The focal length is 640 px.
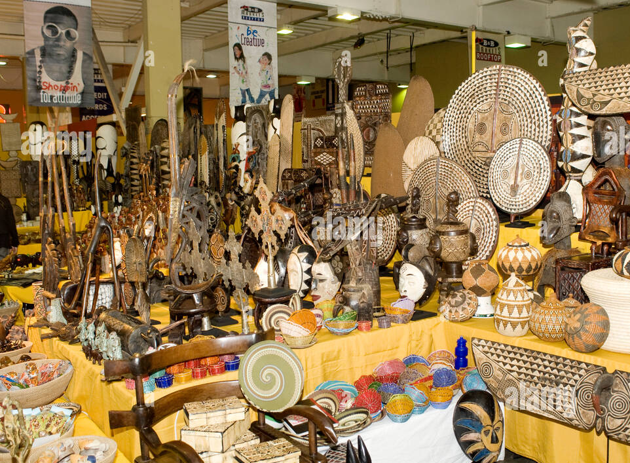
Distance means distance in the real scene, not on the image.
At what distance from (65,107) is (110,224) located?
339cm

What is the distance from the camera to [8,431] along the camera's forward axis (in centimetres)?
215

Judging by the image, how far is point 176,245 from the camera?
11.7ft

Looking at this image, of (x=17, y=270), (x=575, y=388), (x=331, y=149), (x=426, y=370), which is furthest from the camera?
(x=17, y=270)

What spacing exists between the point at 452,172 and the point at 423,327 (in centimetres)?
109

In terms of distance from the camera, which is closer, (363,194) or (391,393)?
(391,393)

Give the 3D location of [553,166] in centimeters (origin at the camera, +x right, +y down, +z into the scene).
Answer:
(152, -41, 405)

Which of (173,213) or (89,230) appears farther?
(89,230)

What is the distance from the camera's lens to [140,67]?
6.96 m

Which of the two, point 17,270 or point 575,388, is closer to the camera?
point 575,388

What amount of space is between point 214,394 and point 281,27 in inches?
349

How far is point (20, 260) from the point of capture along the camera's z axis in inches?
274

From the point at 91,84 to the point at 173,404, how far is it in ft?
15.0

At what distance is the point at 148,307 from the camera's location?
3.30m

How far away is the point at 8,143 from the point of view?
9584 millimetres

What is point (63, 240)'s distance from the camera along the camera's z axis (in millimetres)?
4700

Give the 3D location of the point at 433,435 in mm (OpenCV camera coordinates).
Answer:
(607, 1050, 3222)

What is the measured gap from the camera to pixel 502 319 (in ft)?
10.5

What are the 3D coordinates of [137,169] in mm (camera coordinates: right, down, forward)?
(-1817, -635, 6726)

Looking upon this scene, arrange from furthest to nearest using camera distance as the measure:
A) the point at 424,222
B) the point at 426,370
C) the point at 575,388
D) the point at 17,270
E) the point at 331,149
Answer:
1. the point at 17,270
2. the point at 331,149
3. the point at 424,222
4. the point at 426,370
5. the point at 575,388

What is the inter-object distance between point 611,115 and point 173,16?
450cm

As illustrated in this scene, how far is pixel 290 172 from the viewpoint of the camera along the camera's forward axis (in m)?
5.32

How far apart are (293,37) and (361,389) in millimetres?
10664
